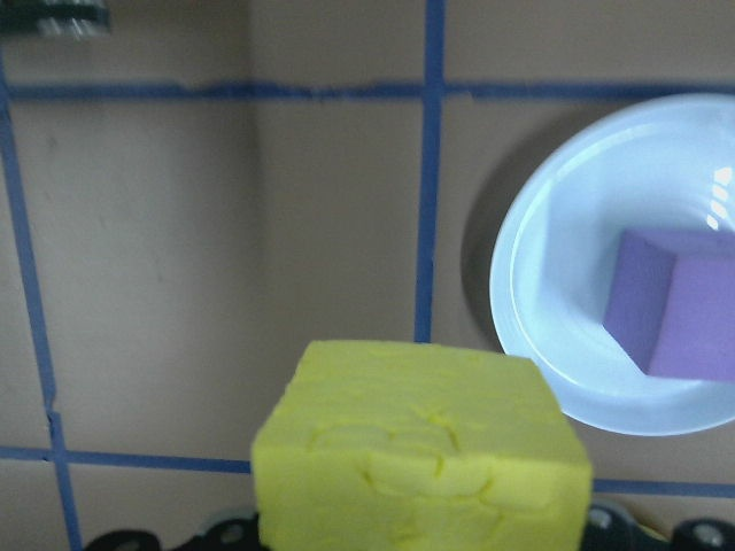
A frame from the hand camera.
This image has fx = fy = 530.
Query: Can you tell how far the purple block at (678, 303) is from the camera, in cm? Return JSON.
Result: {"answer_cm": 24.4}
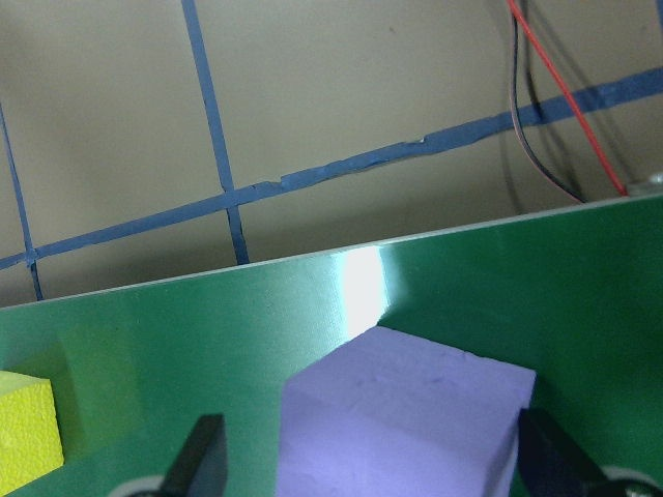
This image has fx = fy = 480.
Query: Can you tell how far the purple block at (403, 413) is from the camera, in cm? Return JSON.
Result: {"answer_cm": 12.9}
